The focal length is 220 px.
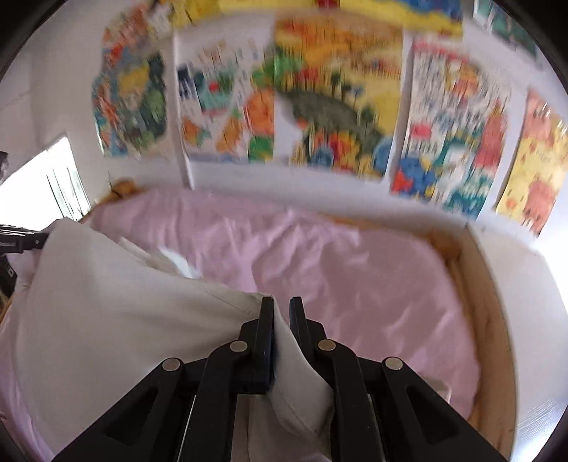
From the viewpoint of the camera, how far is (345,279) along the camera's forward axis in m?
0.361

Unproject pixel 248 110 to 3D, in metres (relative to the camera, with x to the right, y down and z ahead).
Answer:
(-0.075, -0.310, 0.427)

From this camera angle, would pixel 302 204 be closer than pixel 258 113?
No

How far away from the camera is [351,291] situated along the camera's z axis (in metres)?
0.340

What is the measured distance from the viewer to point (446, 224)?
0.433m

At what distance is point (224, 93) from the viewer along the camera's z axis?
40.9 centimetres

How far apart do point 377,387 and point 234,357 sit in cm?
5.3

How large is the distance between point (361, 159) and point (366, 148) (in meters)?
0.028

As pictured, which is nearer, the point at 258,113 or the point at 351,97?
the point at 351,97

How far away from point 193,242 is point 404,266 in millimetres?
401

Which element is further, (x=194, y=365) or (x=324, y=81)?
(x=324, y=81)

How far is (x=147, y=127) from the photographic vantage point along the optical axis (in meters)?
0.520

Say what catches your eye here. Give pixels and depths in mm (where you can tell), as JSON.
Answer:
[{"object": "white garment", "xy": [117, 298]}, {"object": "pink sheet", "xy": [355, 277], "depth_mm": 359}, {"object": "bright window", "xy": [53, 177]}]

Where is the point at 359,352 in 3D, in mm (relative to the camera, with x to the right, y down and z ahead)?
(107, 145, 261)

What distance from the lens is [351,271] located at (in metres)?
0.371

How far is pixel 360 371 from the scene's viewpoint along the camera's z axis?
0.062m

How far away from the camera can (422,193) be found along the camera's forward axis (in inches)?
16.59

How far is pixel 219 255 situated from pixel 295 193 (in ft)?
0.828
